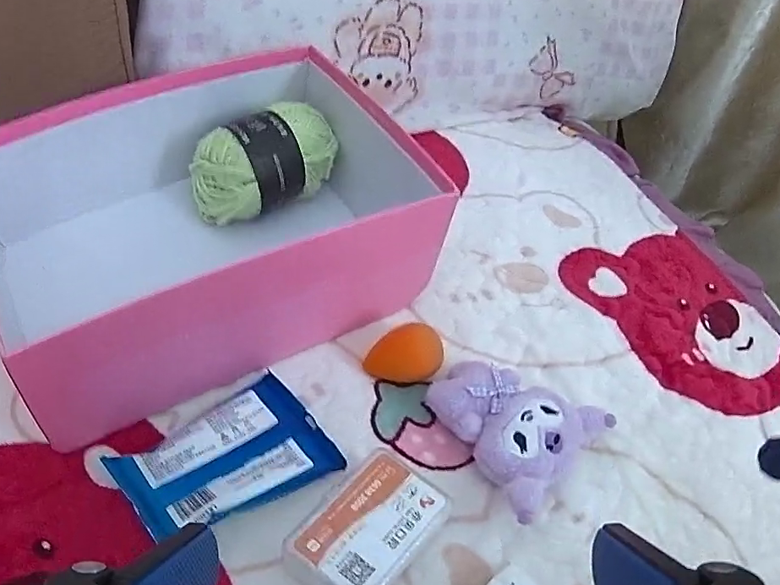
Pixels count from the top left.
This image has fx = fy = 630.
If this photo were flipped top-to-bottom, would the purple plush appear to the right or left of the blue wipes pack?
Right
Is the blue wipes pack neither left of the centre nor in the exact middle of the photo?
No
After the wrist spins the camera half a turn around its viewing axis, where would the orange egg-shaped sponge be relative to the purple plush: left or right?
Right
